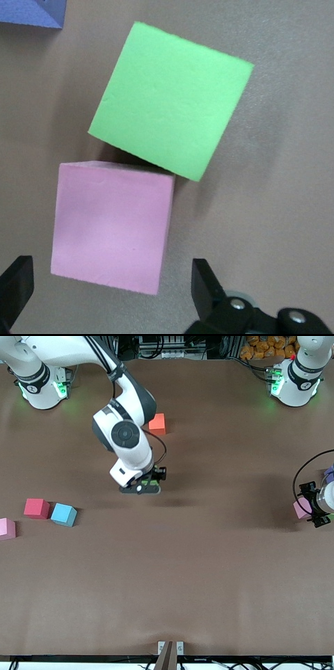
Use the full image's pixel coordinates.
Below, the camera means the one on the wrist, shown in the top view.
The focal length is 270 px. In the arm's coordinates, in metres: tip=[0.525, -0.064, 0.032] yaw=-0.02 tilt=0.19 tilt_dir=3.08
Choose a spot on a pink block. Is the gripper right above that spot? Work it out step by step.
Pink block: at (113, 226)
Spot straight below the gripper: (113, 271)
Gap right in the image ≈ 0.005 m
Gap up in the image ≈ 0.033 m
Image right, in the arm's axes = (cos(yaw), sin(yaw)) = (cos(-0.02), sin(-0.02)) = (1.000, -0.020)
Image up, in the arm's axes = (-sin(yaw), cos(yaw)) = (0.020, 1.000)
Move = gap right × image right + gap up × image up = 0.005 × (1.000, -0.020) + 0.033 × (0.020, 1.000) = (0.006, 0.033) m
New position = tip + move = (0.525, -0.064) + (0.006, 0.033) = (0.531, -0.031) m
Distance to move = √(0.006² + 0.033²) = 0.034 m
Lined up (within 0.02 m)? 0.034 ≥ 0.02, so no
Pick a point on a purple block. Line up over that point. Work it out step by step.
Purple block: at (19, 10)
Spot straight below the gripper: (113, 271)
Gap right in the image ≈ -0.064 m
Gap up in the image ≈ 0.167 m
Image right, in the arm's axes = (cos(yaw), sin(yaw)) = (cos(-0.02), sin(-0.02)) = (1.000, -0.020)
Image up, in the arm's axes = (-sin(yaw), cos(yaw)) = (0.020, 1.000)
Move = gap right × image right + gap up × image up = -0.064 × (1.000, -0.020) + 0.167 × (0.020, 1.000) = (-0.061, 0.168) m
New position = tip + move = (0.525, -0.064) + (-0.061, 0.168) = (0.464, 0.104) m
Distance to move = √((-0.061)² + 0.168²) = 0.179 m
Lined up before moving (within 0.02 m)? 0.179 ≥ 0.02, so no
